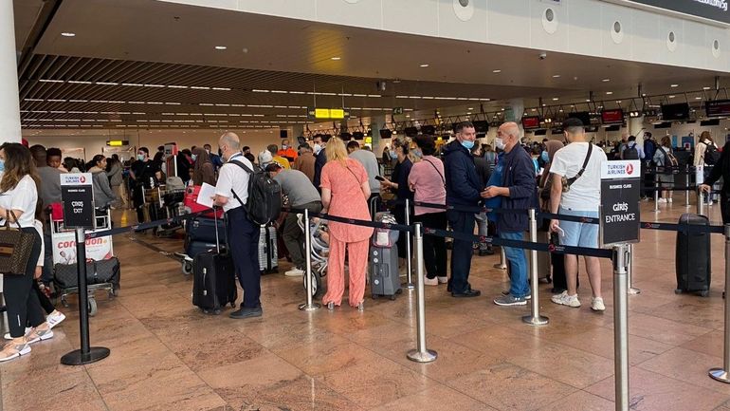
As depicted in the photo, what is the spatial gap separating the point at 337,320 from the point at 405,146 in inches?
127

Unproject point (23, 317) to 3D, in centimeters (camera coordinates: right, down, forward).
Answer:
(-272, 89, 453)

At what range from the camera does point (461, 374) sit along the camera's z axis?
152 inches

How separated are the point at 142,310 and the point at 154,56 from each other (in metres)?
8.05

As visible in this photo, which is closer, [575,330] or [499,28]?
[575,330]

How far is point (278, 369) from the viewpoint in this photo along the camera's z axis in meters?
4.07

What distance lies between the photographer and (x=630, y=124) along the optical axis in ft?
90.9

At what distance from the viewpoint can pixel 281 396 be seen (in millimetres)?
3604

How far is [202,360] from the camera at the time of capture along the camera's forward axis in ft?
14.2

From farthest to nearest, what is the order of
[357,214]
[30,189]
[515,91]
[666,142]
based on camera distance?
[515,91] → [666,142] → [357,214] → [30,189]

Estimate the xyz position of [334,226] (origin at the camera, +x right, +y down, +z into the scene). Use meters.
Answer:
(-0.30, 0.21, 5.62)

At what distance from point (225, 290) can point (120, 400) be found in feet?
6.73

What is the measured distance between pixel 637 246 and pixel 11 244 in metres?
7.99

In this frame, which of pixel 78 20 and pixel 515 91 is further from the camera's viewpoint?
pixel 515 91

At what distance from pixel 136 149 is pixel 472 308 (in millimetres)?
39493

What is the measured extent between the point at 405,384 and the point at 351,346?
0.88m

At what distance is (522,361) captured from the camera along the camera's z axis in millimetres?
4066

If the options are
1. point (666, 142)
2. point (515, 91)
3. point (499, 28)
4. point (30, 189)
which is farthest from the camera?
point (515, 91)

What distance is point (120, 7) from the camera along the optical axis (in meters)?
8.29

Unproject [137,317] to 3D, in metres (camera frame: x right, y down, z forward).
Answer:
(-2.26, 1.12, 5.68)

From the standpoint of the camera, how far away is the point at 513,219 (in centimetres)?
544

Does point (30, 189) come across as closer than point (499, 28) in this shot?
Yes

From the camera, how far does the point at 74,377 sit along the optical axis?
4.11 meters
